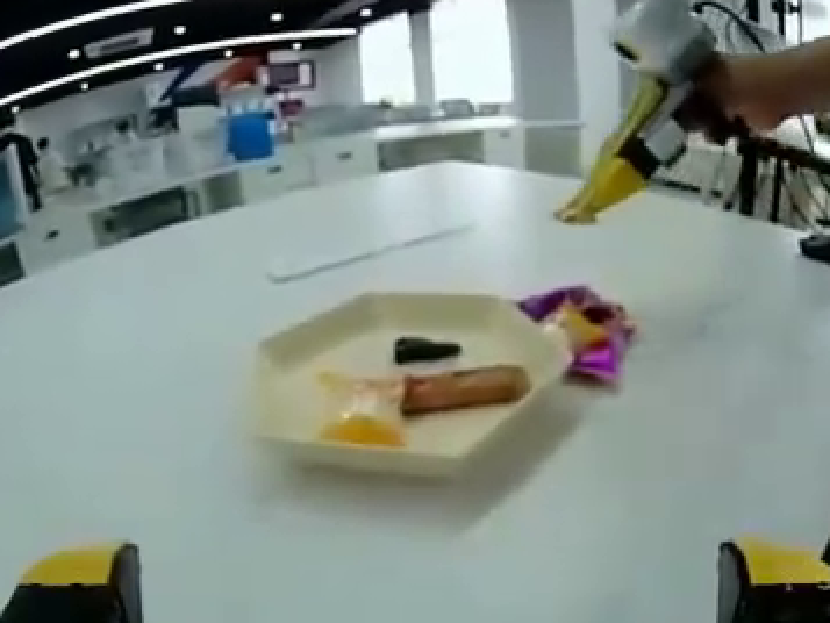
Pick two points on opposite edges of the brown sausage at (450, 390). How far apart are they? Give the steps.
Physical size: about 8.2 cm
Endpoints: (403, 397), (528, 381)
Size in pixels = sqrt((528 - 403)^2 + (397 - 381)^2) = 126 px
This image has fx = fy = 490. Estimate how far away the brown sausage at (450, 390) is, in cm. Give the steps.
Depth = focal length * physical size / size in pixels = 490 * 8.2 / 126 = 31.9 cm
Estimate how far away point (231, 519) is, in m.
0.24
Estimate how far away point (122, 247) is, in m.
0.90
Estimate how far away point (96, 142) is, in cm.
521.7
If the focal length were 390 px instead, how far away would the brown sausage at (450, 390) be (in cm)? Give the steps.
Depth = focal length * physical size / size in pixels = 390 * 8.2 / 126 = 25.4 cm
